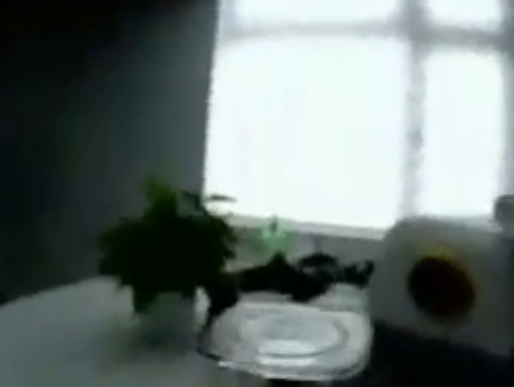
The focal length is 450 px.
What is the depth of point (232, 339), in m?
0.104
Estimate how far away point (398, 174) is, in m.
2.224
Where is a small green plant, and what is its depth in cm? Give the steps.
Position in the image: (170, 249)
Endpoints: (137, 216), (214, 284)
Size in the image = sqrt((214 - 137)^2 + (284 - 216)^2) = 103 px
Physical size ≈ 25.0 cm
Depth = focal length * physical size / size in the image = 450 * 25.0 / 103 = 109.2 cm
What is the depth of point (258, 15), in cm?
226.4
